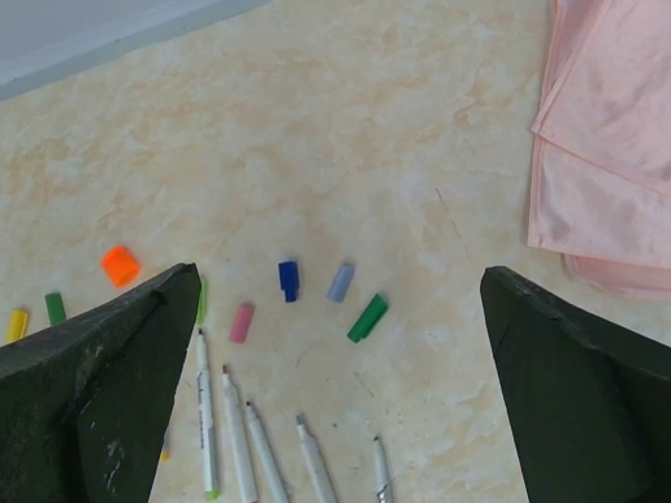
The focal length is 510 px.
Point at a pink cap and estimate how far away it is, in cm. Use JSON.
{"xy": [242, 321], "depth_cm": 42.9}
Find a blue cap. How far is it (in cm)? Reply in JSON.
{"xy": [288, 280], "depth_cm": 42.5}
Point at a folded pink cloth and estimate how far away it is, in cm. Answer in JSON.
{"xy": [667, 125], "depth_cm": 38.7}
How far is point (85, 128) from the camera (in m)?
0.522
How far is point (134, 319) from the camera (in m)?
0.105
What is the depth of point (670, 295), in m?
0.364
